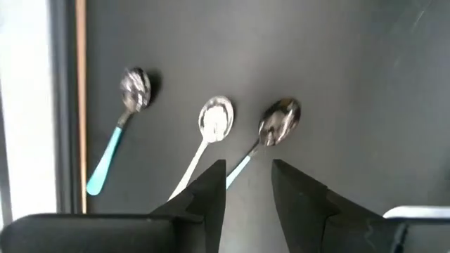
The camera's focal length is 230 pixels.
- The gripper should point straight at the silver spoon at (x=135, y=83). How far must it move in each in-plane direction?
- 11.0cm to the left; 1.8cm up
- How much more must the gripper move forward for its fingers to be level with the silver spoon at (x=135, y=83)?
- About 15.2cm
